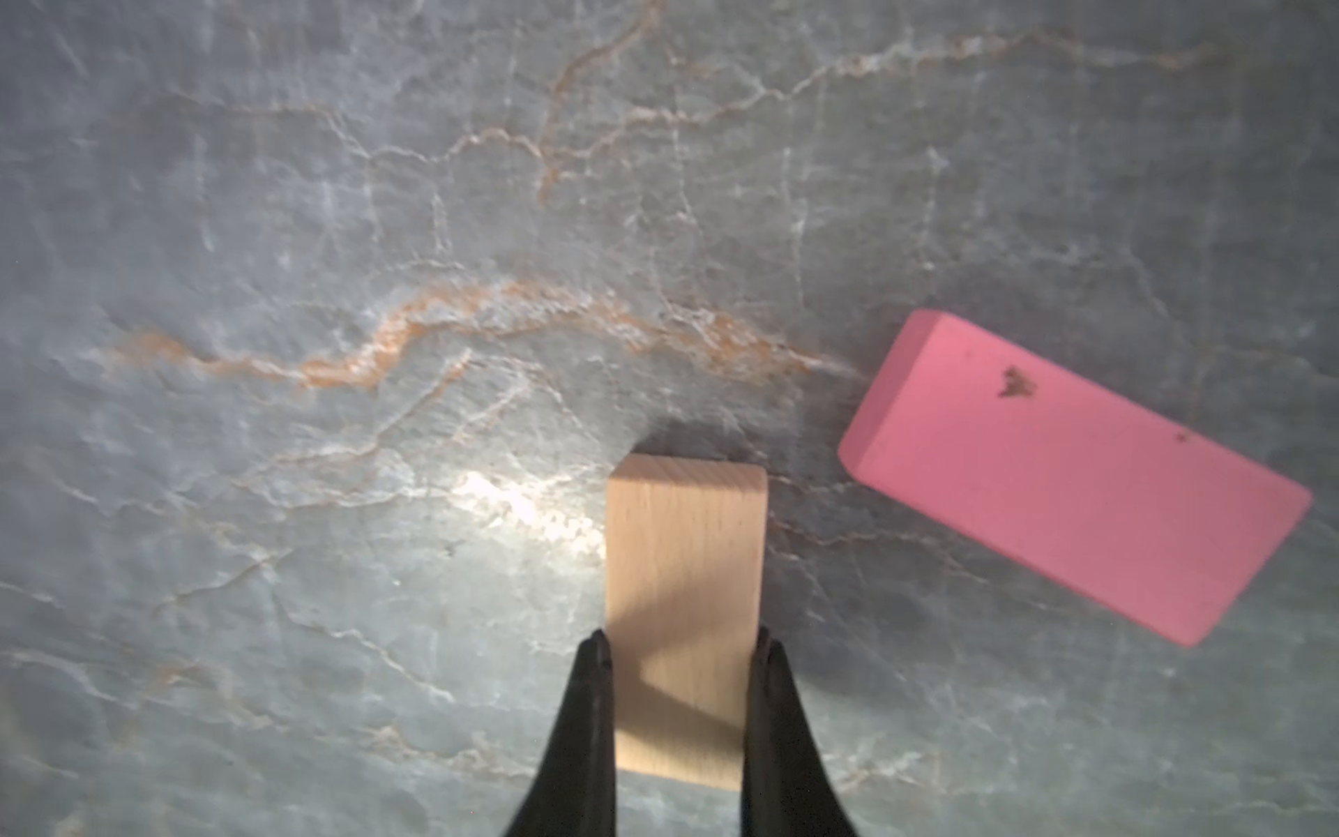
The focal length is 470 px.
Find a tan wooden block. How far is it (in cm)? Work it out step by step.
Position in the image: (685, 513)
Endpoints: (666, 776), (690, 460)
Apparent span = sqrt((690 - 666)^2 + (776 - 460)^2) = 317 px
Physical span: about 5.9 cm
Depth = focal length * physical span / apparent span = 470 * 5.9 / 317 = 8.7 cm
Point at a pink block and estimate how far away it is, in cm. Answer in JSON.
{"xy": [1039, 463], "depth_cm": 7.3}
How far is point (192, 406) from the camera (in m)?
0.112
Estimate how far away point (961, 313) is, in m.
0.084
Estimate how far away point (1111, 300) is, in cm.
8.0
